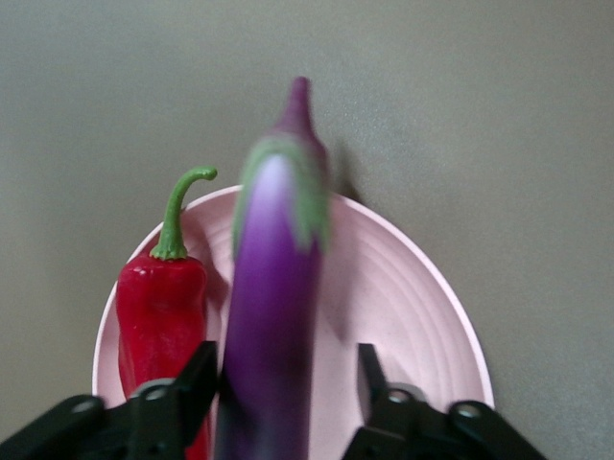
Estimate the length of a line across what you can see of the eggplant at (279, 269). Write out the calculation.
Physical span ≈ 3.3 cm
Edge pixels: (234, 266), (319, 273)
Apparent span = √((319 - 234)² + (273 - 266)²) = 85 px
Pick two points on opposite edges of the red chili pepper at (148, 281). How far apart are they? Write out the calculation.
Physical span ≈ 4.1 cm
Edge pixels: (118, 279), (205, 285)
Apparent span = √((205 - 118)² + (285 - 279)²) = 87 px
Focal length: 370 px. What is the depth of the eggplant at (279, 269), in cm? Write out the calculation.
Distance from the camera = focal length · physical span / apparent span = 370 · 3.3 / 85 = 14.4 cm
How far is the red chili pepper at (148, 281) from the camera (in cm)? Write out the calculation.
Distance from the camera = focal length · physical span / apparent span = 370 · 4.1 / 87 = 17.4 cm
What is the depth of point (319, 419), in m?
0.18
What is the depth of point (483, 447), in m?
0.09
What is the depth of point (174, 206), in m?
0.18
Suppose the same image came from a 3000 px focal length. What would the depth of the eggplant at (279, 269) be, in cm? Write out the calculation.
Distance from the camera = focal length · physical span / apparent span = 3000 · 3.3 / 85 = 116.5 cm
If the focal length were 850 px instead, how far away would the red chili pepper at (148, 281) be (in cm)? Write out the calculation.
Distance from the camera = focal length · physical span / apparent span = 850 · 4.1 / 87 = 40.1 cm
